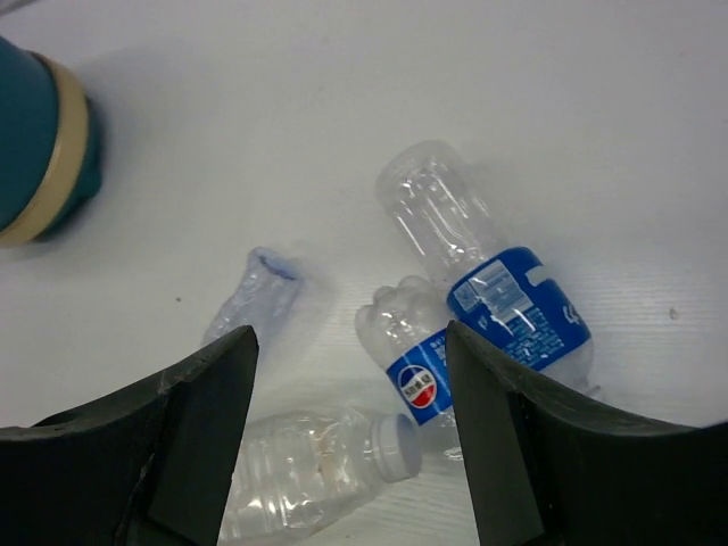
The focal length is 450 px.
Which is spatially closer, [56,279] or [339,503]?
[339,503]

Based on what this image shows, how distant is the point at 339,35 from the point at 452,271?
254 millimetres

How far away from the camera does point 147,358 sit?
1.427 feet

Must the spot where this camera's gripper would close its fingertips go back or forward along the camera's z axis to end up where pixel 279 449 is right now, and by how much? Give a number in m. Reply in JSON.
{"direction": "forward", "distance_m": 0.145}

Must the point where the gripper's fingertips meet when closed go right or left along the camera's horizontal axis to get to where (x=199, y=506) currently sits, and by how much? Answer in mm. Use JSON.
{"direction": "left", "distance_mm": 32}

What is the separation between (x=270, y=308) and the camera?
375 mm

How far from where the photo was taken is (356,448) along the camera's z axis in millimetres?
298

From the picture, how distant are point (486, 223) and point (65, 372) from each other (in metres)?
0.460

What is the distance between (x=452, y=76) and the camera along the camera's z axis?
1.194 ft

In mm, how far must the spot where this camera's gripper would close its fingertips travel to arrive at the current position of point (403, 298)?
161

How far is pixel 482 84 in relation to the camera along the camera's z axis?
1.156 ft

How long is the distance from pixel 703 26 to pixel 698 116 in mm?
65

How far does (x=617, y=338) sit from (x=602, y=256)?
0.178ft

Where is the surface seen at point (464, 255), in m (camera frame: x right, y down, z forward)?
(0.071, -0.015, 0.326)

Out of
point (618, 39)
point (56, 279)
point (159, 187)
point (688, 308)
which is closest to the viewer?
point (688, 308)

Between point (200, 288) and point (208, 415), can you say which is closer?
point (208, 415)

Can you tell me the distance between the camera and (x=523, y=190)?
12.77 inches

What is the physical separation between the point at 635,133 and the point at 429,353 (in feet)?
0.675

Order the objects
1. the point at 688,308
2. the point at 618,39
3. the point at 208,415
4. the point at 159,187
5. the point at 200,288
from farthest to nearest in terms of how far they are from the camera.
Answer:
the point at 159,187
the point at 200,288
the point at 618,39
the point at 688,308
the point at 208,415

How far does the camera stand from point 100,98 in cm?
54.4

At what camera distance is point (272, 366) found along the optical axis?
1.239 feet

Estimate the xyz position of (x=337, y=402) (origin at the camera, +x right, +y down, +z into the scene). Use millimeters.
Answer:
(-22, 98, 349)

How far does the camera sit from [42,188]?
17.72 inches

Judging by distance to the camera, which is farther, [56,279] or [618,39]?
[56,279]

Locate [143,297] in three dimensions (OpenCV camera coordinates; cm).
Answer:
(-22.5, 2.1, 45.2)

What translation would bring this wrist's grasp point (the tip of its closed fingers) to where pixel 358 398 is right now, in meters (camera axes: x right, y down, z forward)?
(0.000, 0.074, 0.193)

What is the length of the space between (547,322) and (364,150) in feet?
0.702
